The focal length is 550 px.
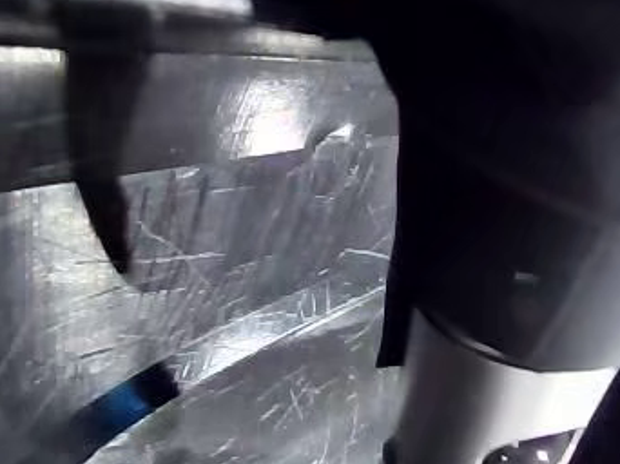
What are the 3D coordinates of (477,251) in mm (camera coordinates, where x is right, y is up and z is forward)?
(27, -3, 85)

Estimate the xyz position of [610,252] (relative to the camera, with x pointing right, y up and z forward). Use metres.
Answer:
(0.048, -0.003, 0.083)

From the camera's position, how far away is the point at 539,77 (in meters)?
0.085

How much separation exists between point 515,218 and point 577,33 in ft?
0.100

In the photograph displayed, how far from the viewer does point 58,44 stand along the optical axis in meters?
0.082

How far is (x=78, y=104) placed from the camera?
118mm

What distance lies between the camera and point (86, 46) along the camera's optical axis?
0.084 metres

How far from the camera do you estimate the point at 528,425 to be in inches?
3.83

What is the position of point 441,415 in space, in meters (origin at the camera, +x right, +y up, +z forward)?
(0.025, -0.035, 0.103)

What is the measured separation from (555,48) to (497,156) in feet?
0.063

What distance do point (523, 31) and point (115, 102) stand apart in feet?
0.276

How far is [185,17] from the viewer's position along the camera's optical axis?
88 millimetres

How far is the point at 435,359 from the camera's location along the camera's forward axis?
0.099 m

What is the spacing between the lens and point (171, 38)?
0.295 feet

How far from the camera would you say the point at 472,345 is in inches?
3.66
